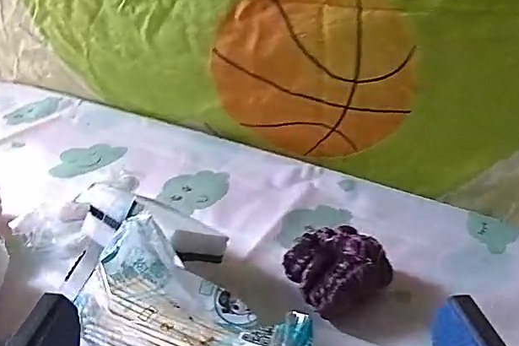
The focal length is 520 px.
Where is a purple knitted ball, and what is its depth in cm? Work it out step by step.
Location: (339, 265)
Edges: (302, 294), (373, 237)
Span in pixels = √((373 − 302)² + (294 − 237)²) = 91 px
Real span ≈ 4.7 cm
Depth = focal length × real span / span in pixels = 520 × 4.7 / 91 = 26.9 cm
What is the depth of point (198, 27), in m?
0.37
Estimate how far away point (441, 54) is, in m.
0.31
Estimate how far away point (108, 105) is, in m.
0.48
